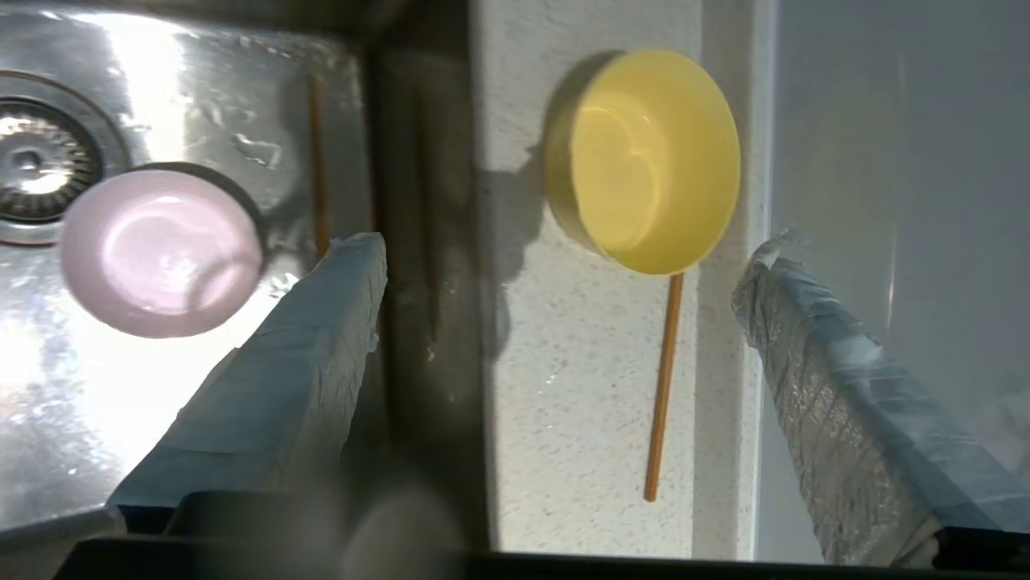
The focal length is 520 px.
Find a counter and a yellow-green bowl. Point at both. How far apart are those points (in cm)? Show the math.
Counter: pixel (564, 419), depth ≈ 32.7 cm
Yellow-green bowl: pixel (653, 160), depth ≈ 33.0 cm
Difference in the image plane ≈ 17.3 cm
Depth difference = 33.0 - 32.7 = 0.3 cm
Distance = sqrt(difference in the image plane^2 + depth difference^2) = sqrt(17.3^2 + 0.3^2) = 17.3 cm
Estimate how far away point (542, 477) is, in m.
0.33
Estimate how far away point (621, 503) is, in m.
0.35
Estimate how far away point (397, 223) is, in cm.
42.1
